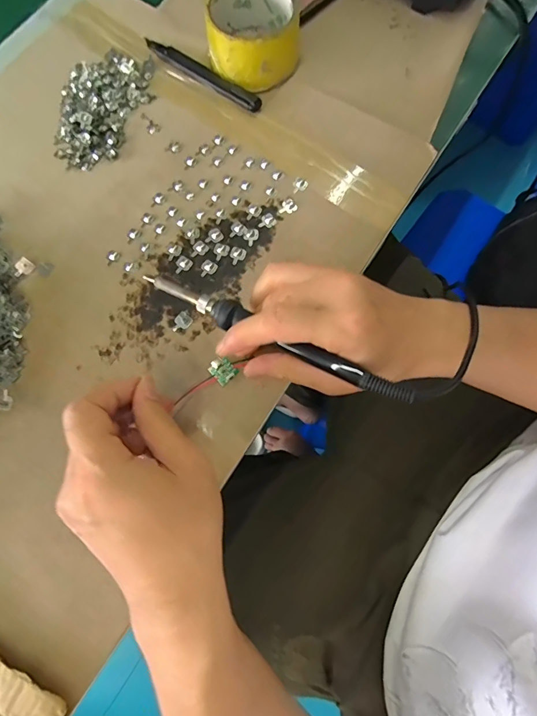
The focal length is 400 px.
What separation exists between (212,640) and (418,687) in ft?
0.593

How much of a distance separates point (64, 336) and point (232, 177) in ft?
0.662

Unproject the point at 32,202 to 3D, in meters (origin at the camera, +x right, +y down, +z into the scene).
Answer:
(-0.211, -0.139, 0.357)

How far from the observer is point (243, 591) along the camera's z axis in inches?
15.08

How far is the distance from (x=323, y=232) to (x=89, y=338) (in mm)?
217

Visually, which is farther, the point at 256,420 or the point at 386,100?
the point at 386,100

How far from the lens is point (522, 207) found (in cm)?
62.5

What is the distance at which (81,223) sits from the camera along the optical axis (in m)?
0.351

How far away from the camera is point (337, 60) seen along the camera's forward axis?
39.4 centimetres

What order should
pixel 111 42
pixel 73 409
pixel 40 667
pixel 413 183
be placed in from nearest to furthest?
pixel 73 409 → pixel 40 667 → pixel 413 183 → pixel 111 42

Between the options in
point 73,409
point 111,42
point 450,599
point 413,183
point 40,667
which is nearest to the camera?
point 73,409

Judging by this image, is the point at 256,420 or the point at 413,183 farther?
the point at 413,183

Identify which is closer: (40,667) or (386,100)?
(40,667)

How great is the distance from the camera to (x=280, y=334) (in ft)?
0.810

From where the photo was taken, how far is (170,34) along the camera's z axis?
40.6 cm

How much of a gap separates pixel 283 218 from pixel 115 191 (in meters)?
0.153

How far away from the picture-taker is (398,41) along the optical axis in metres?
0.407

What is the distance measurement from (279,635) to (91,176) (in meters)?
0.454

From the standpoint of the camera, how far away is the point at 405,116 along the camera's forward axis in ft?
1.224

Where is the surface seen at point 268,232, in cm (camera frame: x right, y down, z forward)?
(0.0, -10.9, 34.9)

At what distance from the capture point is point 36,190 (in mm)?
360

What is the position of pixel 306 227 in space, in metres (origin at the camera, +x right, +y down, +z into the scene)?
(0.034, -0.115, 0.353)

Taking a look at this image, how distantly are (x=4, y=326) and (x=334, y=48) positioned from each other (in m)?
0.399
